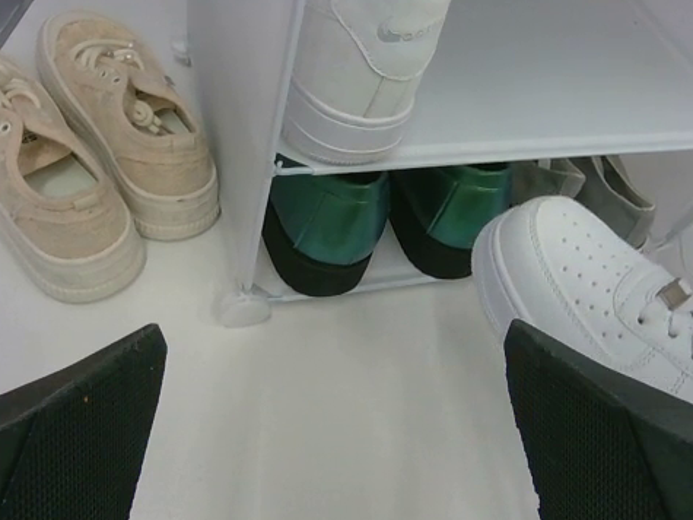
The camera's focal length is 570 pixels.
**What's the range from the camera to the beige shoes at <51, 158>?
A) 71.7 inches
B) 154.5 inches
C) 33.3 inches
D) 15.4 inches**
D

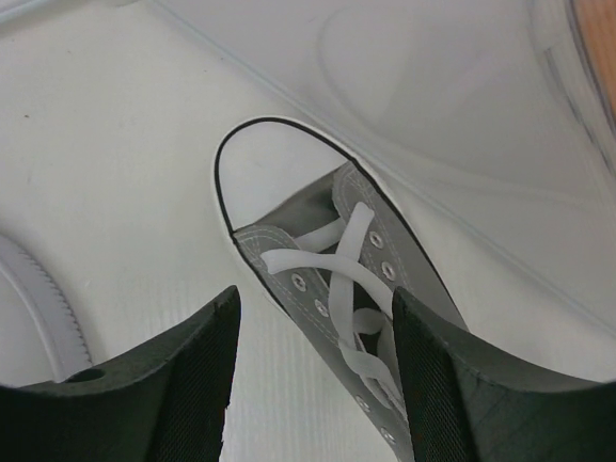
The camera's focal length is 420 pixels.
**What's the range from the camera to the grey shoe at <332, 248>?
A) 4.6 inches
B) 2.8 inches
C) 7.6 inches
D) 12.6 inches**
C

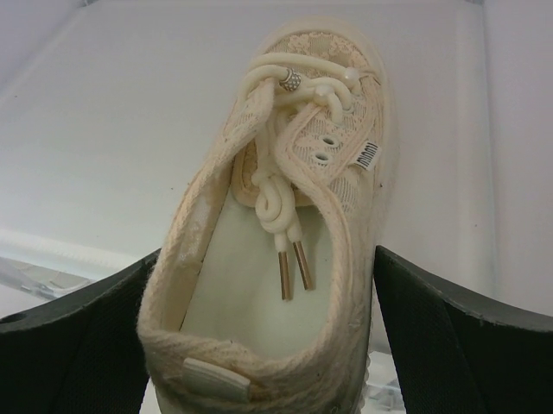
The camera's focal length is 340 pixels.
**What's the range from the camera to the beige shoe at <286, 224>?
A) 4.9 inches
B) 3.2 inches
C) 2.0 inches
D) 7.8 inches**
A

